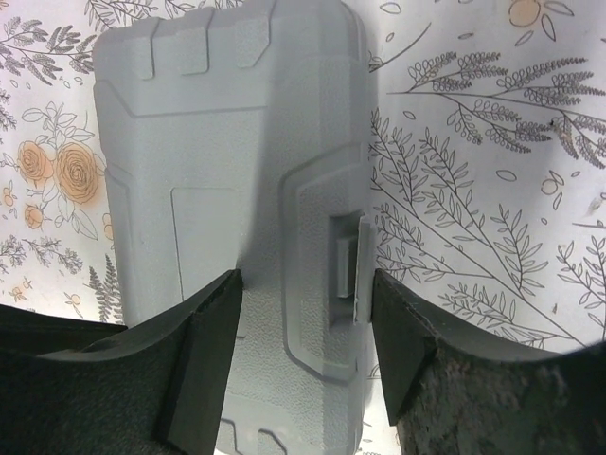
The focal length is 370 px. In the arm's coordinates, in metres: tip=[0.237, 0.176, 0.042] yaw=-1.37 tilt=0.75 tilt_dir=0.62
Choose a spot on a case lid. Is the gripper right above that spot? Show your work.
Case lid: at (190, 171)
Spot straight below the gripper: (304, 278)
Offset right in the image ~ -0.043 m
Offset up in the image ~ 0.043 m
Image right, in the arm's axes = (cos(yaw), sin(yaw)) = (cos(-1.37), sin(-1.37)) = (0.199, -0.980)
Image up, in the arm's axes = (-sin(yaw), cos(yaw)) = (0.980, 0.199)
Move = offset right * image right + offset up * image up = -0.043 * (0.199, -0.980) + 0.043 * (0.980, 0.199) = (0.034, 0.051) m
New position = tip + move = (0.237, 0.176) + (0.034, 0.051) = (0.271, 0.227) m
Length of the move = sqrt(0.034**2 + 0.051**2) = 0.061 m
Lined up (within 0.02 m)? 0.061 >= 0.02, so no
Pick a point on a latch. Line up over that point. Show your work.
Latch: at (365, 270)
Spot straight below the gripper: (304, 278)
Offset right in the image ~ 0.025 m
Offset up in the image ~ 0.008 m
Image right, in the arm's axes = (cos(yaw), sin(yaw)) = (cos(-1.37), sin(-1.37)) = (0.199, -0.980)
Image up, in the arm's axes = (-sin(yaw), cos(yaw)) = (0.980, 0.199)
Move = offset right * image right + offset up * image up = 0.025 * (0.199, -0.980) + 0.008 * (0.980, 0.199) = (0.013, -0.023) m
New position = tip + move = (0.237, 0.176) + (0.013, -0.023) = (0.250, 0.153) m
Length of the move = sqrt(0.013**2 + (-0.023)**2) = 0.026 m
Lined up before moving (within 0.02 m)? 0.026 >= 0.02, so no
